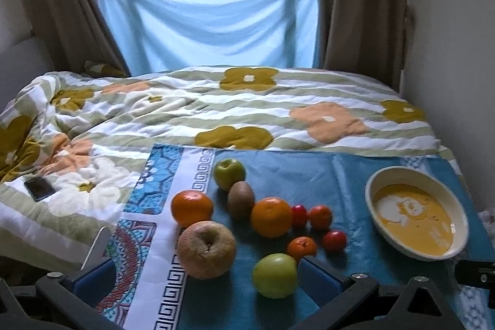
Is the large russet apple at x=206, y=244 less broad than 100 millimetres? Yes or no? yes
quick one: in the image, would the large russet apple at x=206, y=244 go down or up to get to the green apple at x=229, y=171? up
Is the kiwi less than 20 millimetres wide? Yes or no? no
